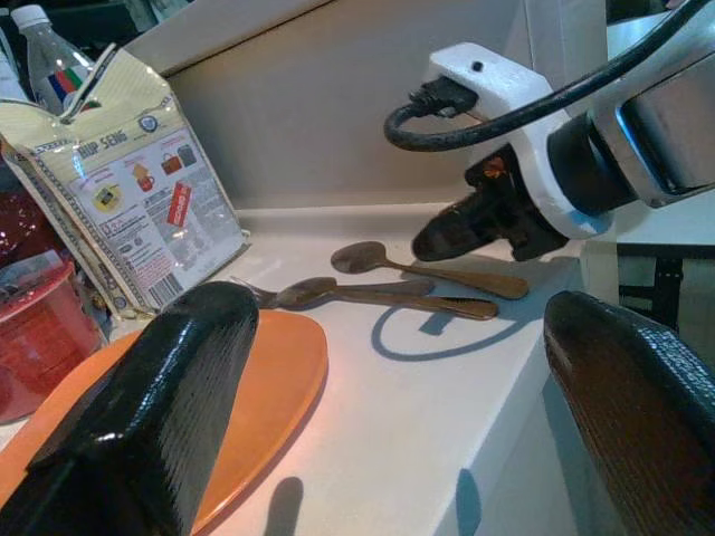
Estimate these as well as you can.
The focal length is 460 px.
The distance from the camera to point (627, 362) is 7.3 centimeters.
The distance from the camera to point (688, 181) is 17.8 centimeters.
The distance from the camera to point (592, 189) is 20.5 centimeters.
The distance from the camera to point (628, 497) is 7.2 centimeters.
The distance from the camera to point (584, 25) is 30.0 centimeters.
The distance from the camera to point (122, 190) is 42.1 centimeters.
